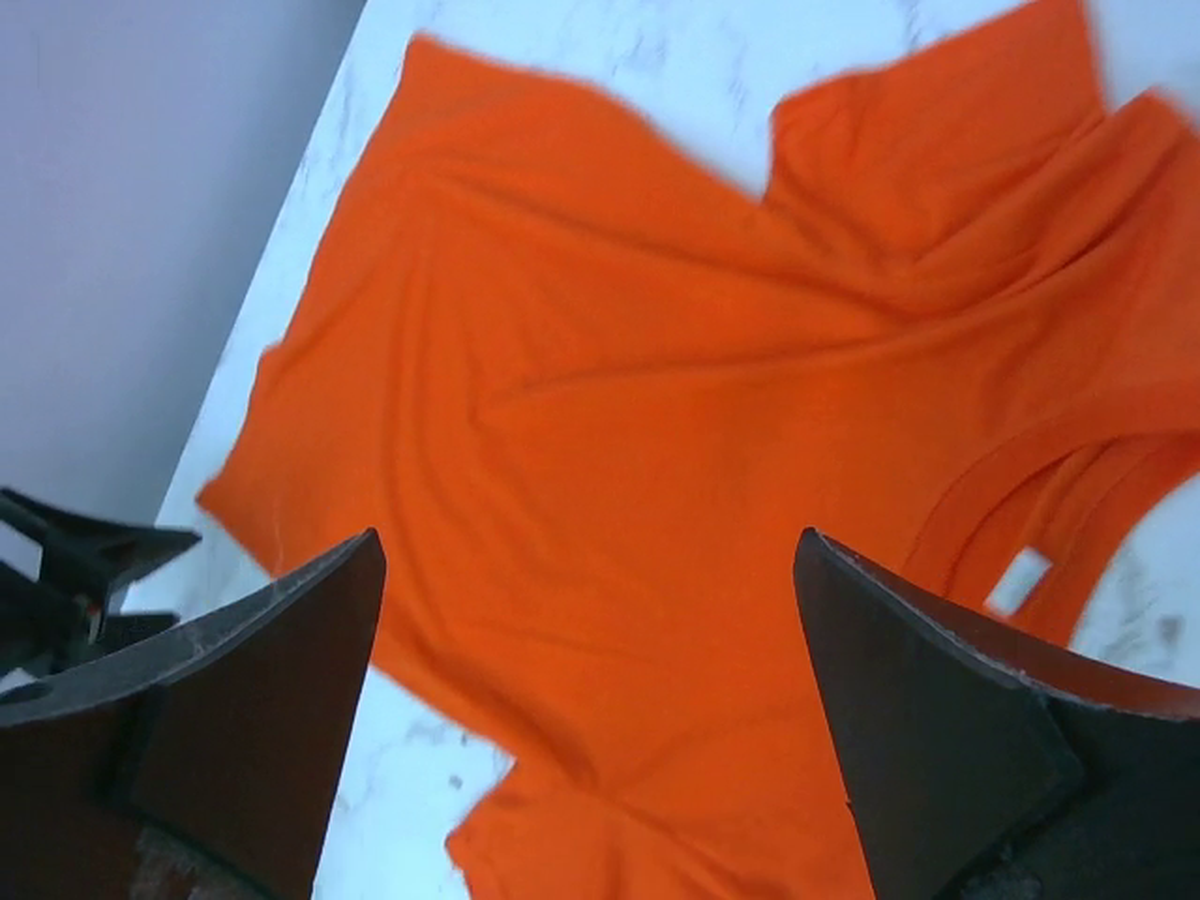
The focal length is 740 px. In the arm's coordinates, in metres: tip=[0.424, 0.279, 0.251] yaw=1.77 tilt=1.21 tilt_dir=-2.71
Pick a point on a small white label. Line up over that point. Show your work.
Small white label: at (1026, 567)
Going straight down, the gripper lands at: (843, 612)
Gap right in the picture ≈ 0.077 m
Gap up in the picture ≈ 0.015 m
Picture right, in the arm's axes = (cos(yaw), sin(yaw)) = (cos(1.77), sin(1.77)) = (-0.198, 0.980)
Picture up, in the arm's axes = (-sin(yaw), cos(yaw)) = (-0.980, -0.198)
Move = gap right × picture right + gap up × picture up = 0.077 × (-0.198, 0.980) + 0.015 × (-0.980, -0.198) = (-0.030, 0.072) m
Target = tip + move = (0.424, 0.279) + (-0.030, 0.072) = (0.394, 0.351) m
Length of the move = √((-0.030)² + 0.072²) = 0.078 m
Already lined up (within 0.02 m)? 0.078 ≥ 0.02, so no
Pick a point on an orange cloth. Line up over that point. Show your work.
Orange cloth: at (589, 374)
Going straight down, the gripper lands at: (843, 612)
Gap right in the picture ≈ -0.136 m
Gap up in the picture ≈ 0.146 m
Picture right, in the arm's axes = (cos(yaw), sin(yaw)) = (cos(1.77), sin(1.77)) = (-0.198, 0.980)
Picture up, in the arm's axes = (-sin(yaw), cos(yaw)) = (-0.980, -0.198)
Move = gap right × picture right + gap up × picture up = -0.136 × (-0.198, 0.980) + 0.146 × (-0.980, -0.198) = (-0.116, -0.162) m
Target = tip + move = (0.424, 0.279) + (-0.116, -0.162) = (0.308, 0.117) m
Length of the move = √((-0.116)² + (-0.162)²) = 0.199 m
Already lined up (within 0.02 m)? 0.199 ≥ 0.02, so no
